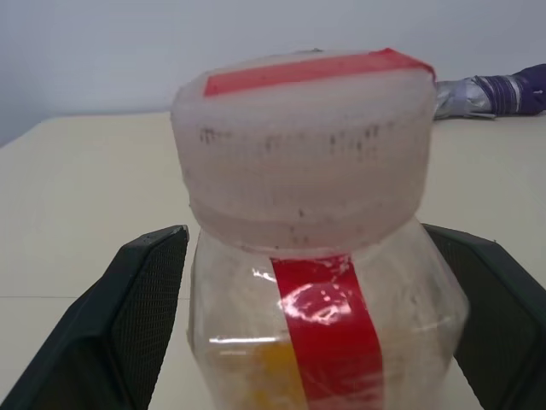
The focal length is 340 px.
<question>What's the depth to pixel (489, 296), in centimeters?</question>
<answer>6.7cm</answer>
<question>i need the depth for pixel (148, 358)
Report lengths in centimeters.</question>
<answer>7.0cm</answer>
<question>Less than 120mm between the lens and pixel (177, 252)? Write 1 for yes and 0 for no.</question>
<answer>1</answer>
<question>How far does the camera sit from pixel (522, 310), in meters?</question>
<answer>0.059m</answer>
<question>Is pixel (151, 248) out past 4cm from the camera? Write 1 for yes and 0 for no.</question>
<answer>1</answer>
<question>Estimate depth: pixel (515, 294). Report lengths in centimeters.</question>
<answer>6.1cm</answer>
